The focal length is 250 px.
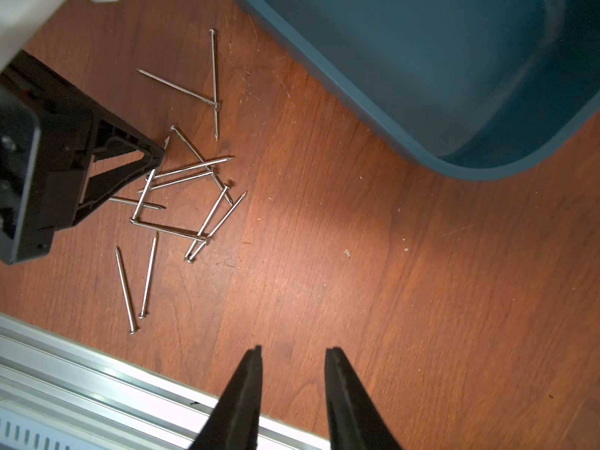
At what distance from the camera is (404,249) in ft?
0.656

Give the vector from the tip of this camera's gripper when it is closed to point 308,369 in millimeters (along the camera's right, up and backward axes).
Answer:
(7, -67, -124)

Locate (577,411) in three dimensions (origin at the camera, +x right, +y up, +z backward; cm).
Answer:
(22.7, -14.2, -20.8)

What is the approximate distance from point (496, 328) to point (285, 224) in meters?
0.186

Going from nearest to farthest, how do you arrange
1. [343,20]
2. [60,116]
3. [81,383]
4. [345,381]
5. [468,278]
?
[345,381], [60,116], [343,20], [468,278], [81,383]

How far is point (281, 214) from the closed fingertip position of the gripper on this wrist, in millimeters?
124

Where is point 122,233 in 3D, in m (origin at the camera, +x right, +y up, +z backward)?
(-0.152, -0.006, -0.215)

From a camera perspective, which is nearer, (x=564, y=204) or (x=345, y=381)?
(x=345, y=381)

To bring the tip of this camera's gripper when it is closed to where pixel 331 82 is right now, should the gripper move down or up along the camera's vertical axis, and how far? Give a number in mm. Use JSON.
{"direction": "up", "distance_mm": 117}

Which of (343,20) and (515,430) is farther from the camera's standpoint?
(515,430)

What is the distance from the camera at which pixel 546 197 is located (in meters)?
0.186

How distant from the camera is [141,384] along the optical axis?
0.768 feet

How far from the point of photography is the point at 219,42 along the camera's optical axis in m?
0.190

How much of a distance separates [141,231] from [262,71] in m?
0.157

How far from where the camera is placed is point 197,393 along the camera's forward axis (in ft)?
0.754

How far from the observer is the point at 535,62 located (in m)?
0.169

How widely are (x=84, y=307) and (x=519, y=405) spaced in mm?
384

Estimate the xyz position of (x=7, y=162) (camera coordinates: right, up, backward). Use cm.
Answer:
(-12.3, 2.4, -10.5)

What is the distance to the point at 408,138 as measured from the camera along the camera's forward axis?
125 mm

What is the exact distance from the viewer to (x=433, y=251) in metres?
0.198

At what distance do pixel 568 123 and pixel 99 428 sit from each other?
0.403 metres

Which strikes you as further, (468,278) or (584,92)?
(468,278)

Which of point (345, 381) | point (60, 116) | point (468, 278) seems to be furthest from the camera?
point (468, 278)

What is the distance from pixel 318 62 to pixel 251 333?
0.195 m

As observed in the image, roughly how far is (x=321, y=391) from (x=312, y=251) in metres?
0.117

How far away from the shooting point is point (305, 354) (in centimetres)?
21.8

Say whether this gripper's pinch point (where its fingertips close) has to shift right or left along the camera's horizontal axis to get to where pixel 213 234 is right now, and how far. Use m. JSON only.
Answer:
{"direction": "left", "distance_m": 0.071}
